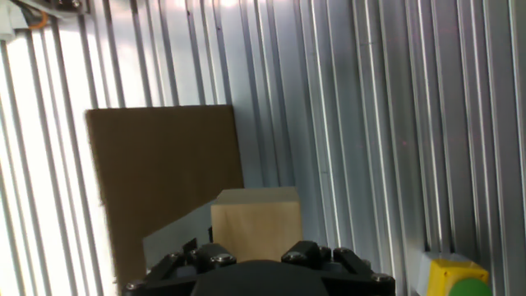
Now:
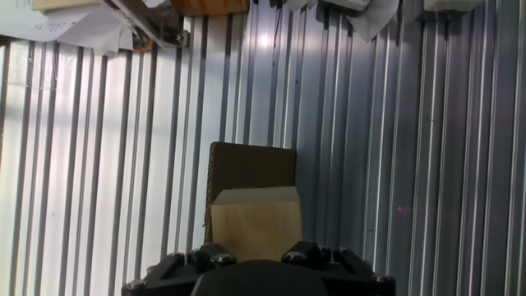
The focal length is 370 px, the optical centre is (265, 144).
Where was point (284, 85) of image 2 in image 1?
[205, 35]
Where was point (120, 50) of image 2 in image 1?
[16, 31]
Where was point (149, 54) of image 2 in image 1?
[49, 29]
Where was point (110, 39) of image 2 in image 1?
[1, 21]
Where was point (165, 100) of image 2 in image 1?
[78, 76]
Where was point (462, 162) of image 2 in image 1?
[410, 83]
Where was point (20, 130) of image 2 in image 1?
out of view
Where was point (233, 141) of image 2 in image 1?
[161, 106]
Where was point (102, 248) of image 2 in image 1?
[49, 244]
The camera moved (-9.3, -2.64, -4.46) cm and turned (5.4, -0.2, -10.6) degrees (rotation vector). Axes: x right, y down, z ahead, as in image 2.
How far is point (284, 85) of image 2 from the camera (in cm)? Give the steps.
In image 1: (205, 35)
Lens distortion: small
Corrected for the turn = (205, 35) rotated by (-5.4, 0.2, 10.6) degrees = (225, 63)
Parallax in x = 225 - 284 = -59 px
Pixels from centre = 225 - 265 = -40 px
Depth = (focal length * move right - pixels from centre * move ahead) / parallax = (370 * (-9.3) - (-40) * (-4.46)) / (-59) = (-3441 - 178.4) / (-59) = -3619.4 / (-59) = 61.3 cm
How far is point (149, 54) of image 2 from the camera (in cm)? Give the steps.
In image 1: (49, 29)
Lens distortion: small
Corrected for the turn = (49, 29) rotated by (-5.4, 0.2, 10.6) degrees = (78, 30)
Parallax in x = 78 - 149 = -71 px
Pixels from centre = 78 - 265 = -187 px
Depth = (focal length * move right - pixels from centre * move ahead) / parallax = (370 * (-9.3) - (-187) * (-4.46)) / (-71) = (-3441 - 834.02) / (-71) = -4275.02 / (-71) = 60.2 cm
